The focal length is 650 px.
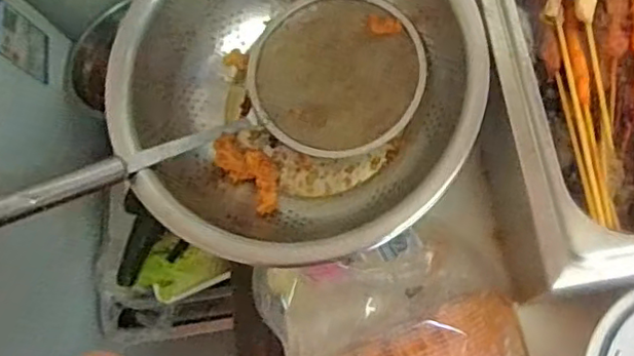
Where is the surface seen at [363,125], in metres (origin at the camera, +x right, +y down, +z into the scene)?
(0.039, -0.043, 0.517)

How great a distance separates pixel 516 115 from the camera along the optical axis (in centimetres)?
41.0

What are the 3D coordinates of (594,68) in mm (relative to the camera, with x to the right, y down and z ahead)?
(214, -85, 469)

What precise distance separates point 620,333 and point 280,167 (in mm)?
286

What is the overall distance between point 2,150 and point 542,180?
54.8cm

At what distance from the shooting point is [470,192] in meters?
0.561

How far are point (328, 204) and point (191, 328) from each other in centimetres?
38.5

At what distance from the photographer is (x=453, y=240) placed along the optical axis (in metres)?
0.547

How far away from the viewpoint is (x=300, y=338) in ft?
1.629

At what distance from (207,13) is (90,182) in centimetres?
16.8

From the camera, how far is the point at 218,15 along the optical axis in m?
0.542

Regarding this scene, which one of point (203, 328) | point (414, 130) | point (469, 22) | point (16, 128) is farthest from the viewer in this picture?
point (203, 328)

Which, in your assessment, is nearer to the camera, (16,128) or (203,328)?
(16,128)

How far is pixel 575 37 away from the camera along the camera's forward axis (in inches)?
18.75

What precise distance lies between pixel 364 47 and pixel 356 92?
3.8cm

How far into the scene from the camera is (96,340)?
0.805 meters

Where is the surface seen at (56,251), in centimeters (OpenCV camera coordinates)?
(-29.5, 8.4, 80.2)

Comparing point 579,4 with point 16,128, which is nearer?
point 579,4

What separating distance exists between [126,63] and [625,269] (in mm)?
375

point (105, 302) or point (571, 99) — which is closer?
point (571, 99)

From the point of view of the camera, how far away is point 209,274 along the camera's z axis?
2.483ft

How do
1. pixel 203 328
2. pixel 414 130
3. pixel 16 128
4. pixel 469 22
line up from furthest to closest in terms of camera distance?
pixel 203 328 > pixel 16 128 > pixel 414 130 > pixel 469 22

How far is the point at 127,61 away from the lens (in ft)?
1.630
